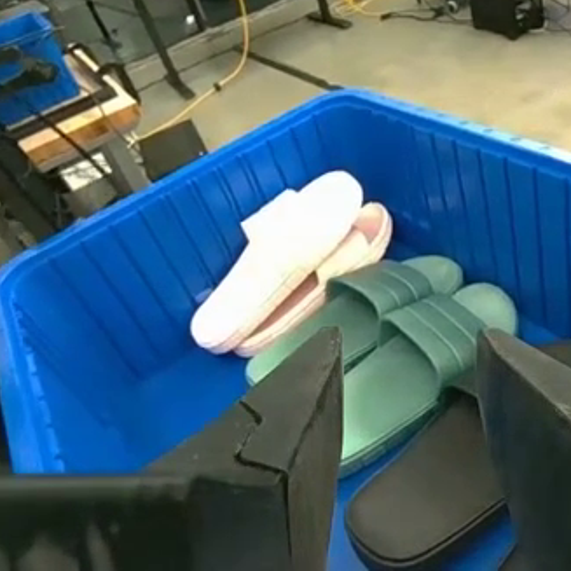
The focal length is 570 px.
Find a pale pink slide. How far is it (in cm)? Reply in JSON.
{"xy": [299, 227], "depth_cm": 59.4}
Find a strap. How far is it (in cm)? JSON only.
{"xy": [435, 323], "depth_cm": 50.6}
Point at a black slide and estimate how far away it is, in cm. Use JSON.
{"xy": [428, 503], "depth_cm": 40.9}
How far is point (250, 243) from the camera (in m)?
0.619
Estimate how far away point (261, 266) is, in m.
0.596
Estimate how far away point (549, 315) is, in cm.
52.0
